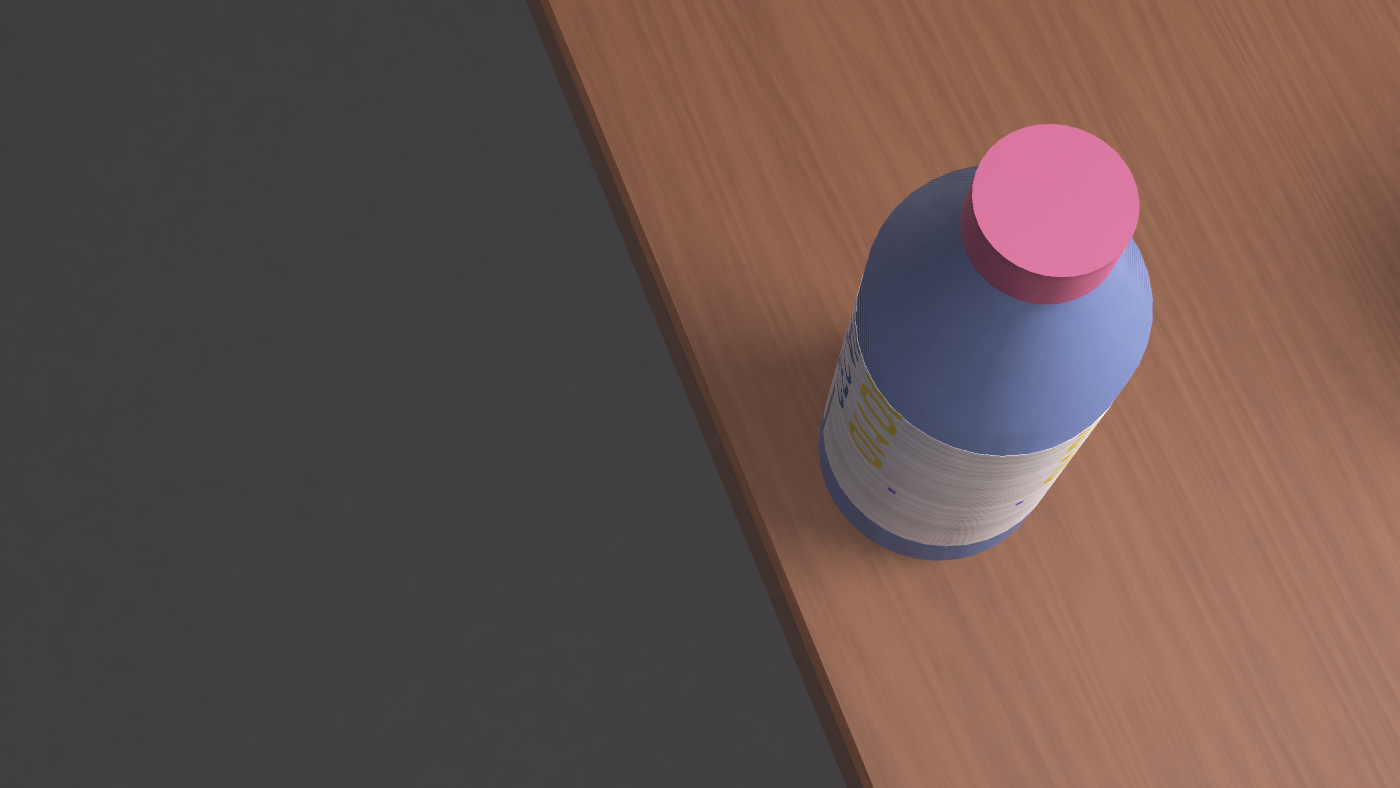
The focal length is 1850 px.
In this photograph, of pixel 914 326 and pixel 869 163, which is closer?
pixel 914 326

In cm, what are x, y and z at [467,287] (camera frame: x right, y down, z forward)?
(-16.6, -7.6, 132.1)

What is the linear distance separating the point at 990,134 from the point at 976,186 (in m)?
0.176

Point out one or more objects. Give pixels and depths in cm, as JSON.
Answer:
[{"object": "bottle", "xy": [986, 343], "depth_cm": 35.0}]

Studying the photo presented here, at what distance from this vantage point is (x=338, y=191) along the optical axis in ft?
4.404

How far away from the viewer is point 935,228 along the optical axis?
355mm

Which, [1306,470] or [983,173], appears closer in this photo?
[983,173]

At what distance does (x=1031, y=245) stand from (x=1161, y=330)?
0.554 ft

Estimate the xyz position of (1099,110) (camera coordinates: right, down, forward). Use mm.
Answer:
(109, -77, 504)

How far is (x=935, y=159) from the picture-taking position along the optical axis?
498 millimetres

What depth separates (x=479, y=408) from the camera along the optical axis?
129.1 centimetres

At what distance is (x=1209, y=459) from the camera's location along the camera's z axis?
1.549ft

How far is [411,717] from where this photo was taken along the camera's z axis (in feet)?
4.003

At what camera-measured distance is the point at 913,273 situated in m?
0.358

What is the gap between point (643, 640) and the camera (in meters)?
1.241

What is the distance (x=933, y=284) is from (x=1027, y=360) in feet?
0.075

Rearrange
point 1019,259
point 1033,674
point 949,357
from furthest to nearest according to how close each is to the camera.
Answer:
point 1033,674 → point 949,357 → point 1019,259

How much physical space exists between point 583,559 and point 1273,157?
812 mm
